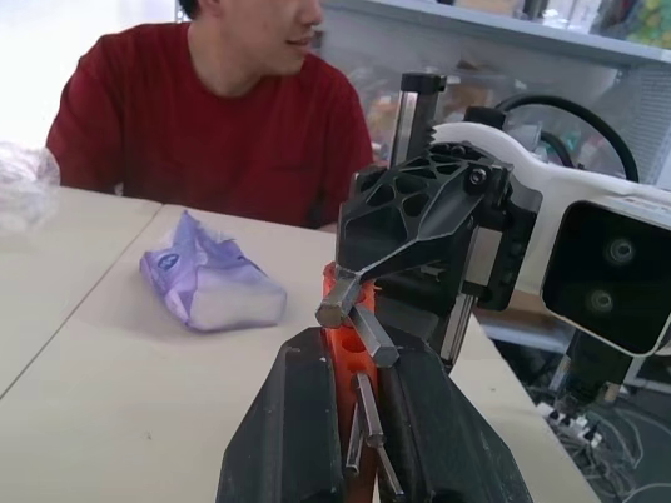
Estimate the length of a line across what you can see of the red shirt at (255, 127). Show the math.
Actual span ≈ 50.7 cm
Opposite edges: (63, 94), (370, 148)
Apparent span = √((370 − 63)² + (148 − 94)²) = 312 px
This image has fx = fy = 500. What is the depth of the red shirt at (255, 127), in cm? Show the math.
Depth = focal length × actual span ÷ apparent span = 500 × 50.7 ÷ 312 = 81.2 cm
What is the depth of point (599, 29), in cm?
128.5
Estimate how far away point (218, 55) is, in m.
0.760
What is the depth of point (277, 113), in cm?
80.7
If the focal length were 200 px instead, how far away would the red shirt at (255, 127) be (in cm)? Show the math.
Depth = focal length × actual span ÷ apparent span = 200 × 50.7 ÷ 312 = 32.5 cm
